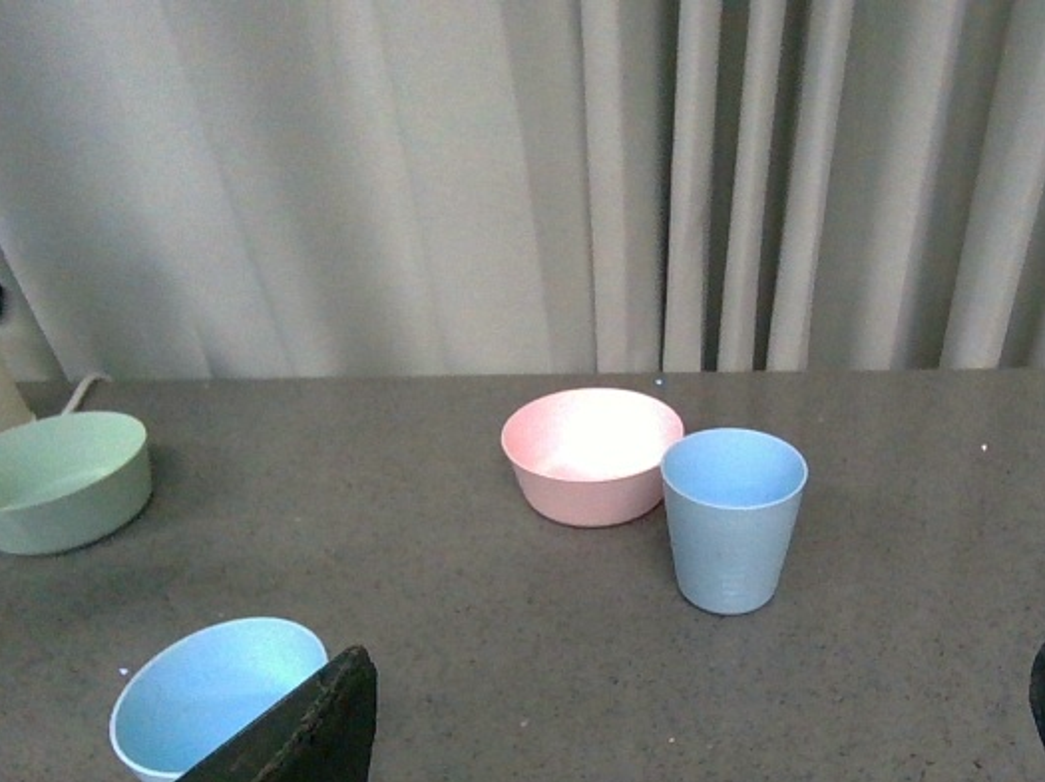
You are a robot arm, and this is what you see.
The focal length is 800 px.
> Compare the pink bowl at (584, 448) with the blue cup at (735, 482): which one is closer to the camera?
The blue cup
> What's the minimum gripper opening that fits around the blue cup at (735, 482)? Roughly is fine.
3 inches
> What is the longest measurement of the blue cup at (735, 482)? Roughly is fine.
4 inches
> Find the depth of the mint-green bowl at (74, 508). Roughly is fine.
19 inches
